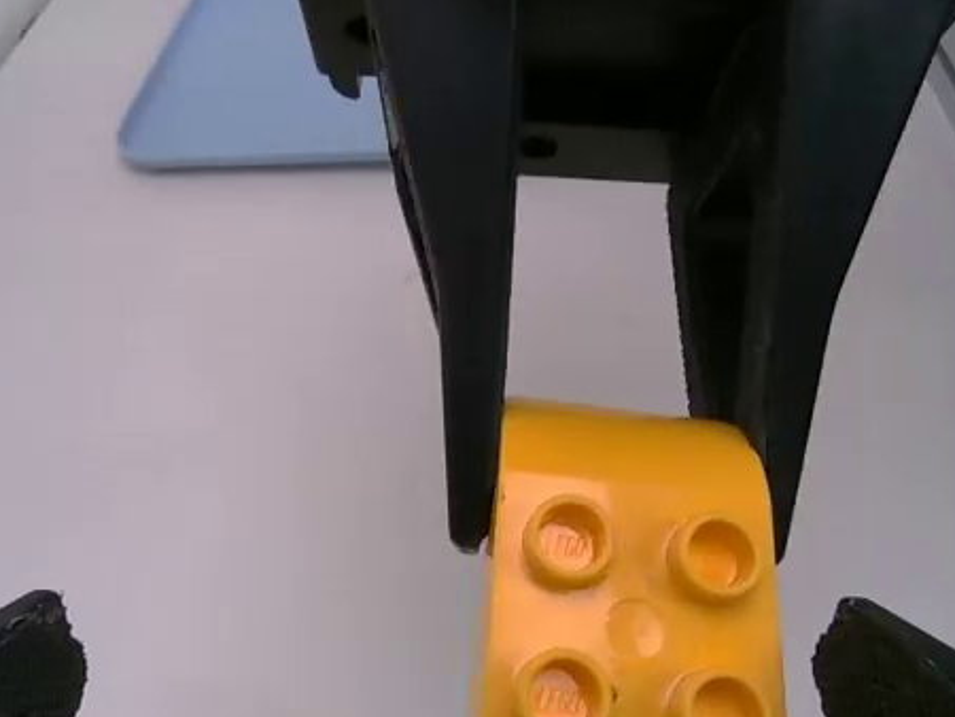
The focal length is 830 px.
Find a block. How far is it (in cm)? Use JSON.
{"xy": [635, 628], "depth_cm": 8.6}
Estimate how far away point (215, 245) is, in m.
0.484
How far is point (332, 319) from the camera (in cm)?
43.9
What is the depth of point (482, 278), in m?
0.099
